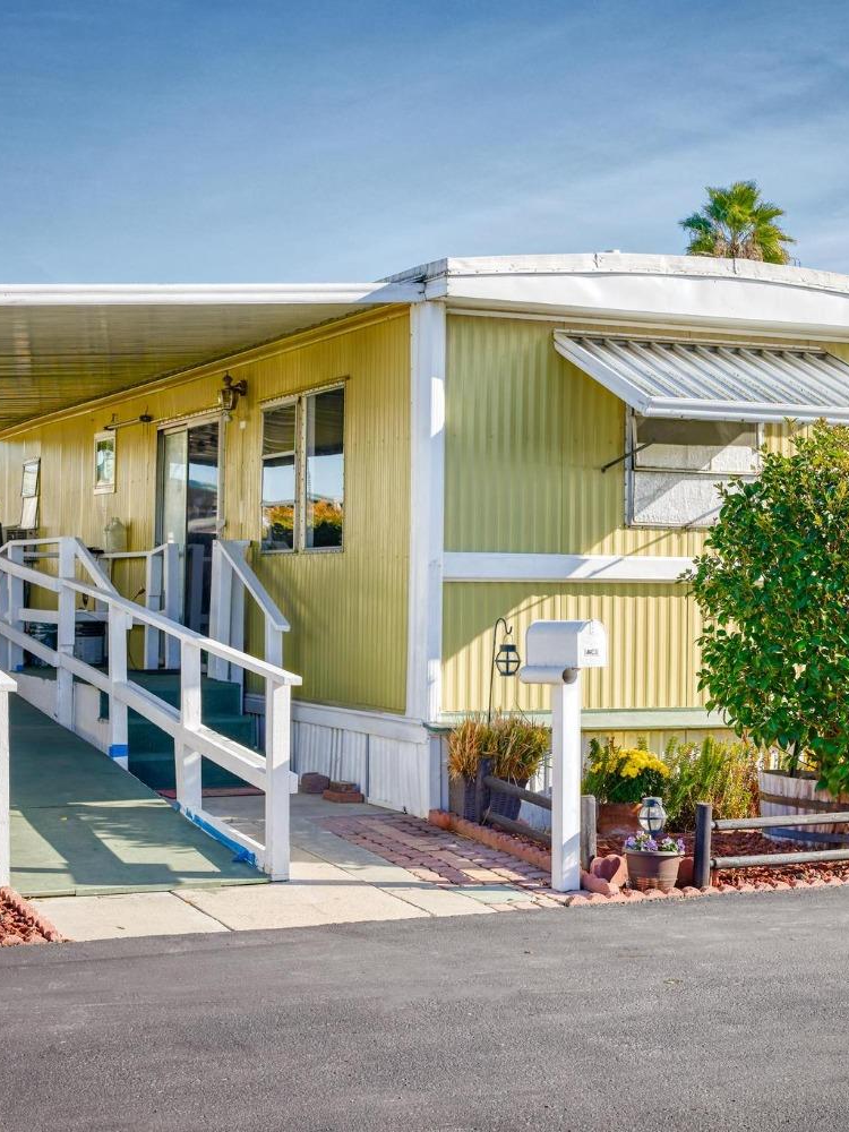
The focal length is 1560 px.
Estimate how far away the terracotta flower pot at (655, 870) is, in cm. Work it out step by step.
Edge pixels: (625, 856), (685, 856)
Actual size ≈ 29.2 cm
Size in pixels = 685 - 625 = 60 px
Distance = focal length * actual size / size in pixels = 1560 * 29.2 / 60 = 759.2 cm
